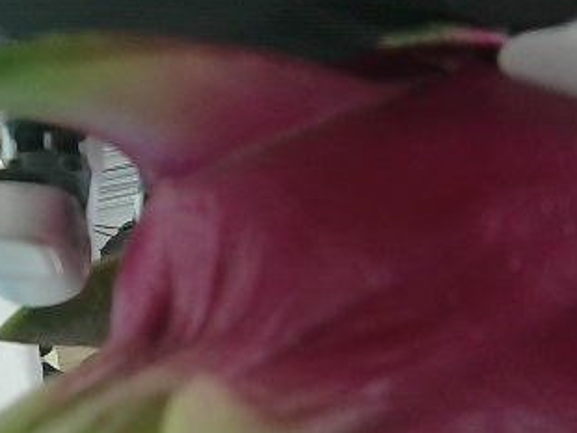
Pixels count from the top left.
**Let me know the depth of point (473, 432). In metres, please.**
0.090 metres

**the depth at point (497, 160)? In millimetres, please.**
95 millimetres

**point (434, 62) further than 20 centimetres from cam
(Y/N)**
N

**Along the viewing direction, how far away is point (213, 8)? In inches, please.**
3.6 inches

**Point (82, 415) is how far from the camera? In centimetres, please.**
9.5 centimetres

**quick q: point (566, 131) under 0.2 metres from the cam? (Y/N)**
Y

